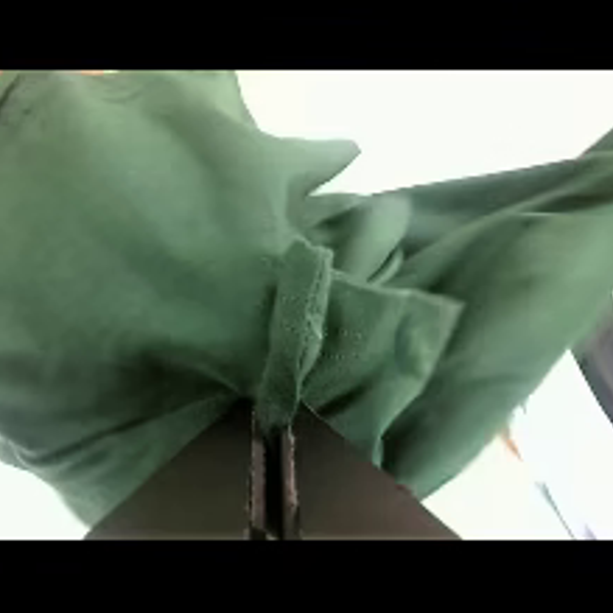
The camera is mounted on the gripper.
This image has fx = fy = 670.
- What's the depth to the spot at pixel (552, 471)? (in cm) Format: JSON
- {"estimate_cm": 83.3}
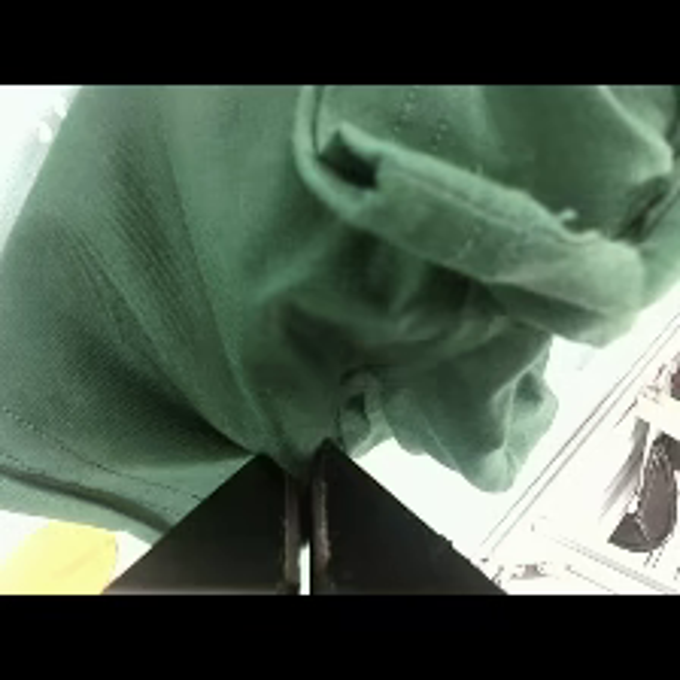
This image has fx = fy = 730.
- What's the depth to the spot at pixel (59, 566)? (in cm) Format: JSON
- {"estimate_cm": 19.5}
